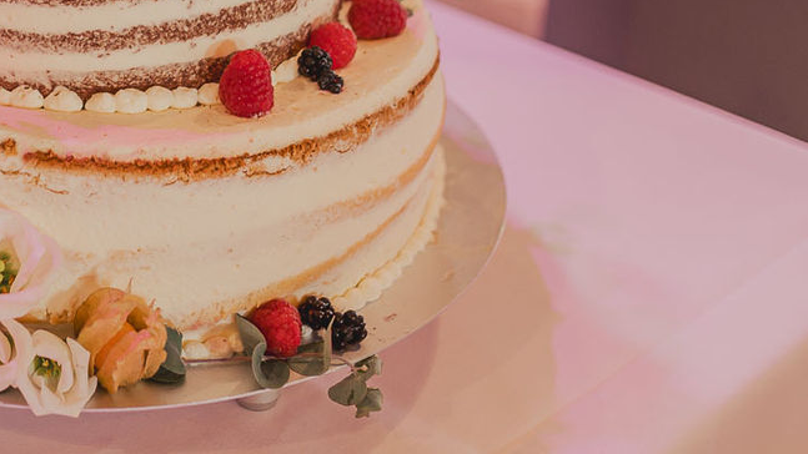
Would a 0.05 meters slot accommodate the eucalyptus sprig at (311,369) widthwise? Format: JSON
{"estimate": true}
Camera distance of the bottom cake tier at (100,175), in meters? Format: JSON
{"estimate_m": 1.105}
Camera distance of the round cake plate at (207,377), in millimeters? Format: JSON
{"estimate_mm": 1114}
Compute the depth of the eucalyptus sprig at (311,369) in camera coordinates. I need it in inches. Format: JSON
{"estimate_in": 43.7}
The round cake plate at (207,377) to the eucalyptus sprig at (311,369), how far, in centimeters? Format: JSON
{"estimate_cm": 4.2}
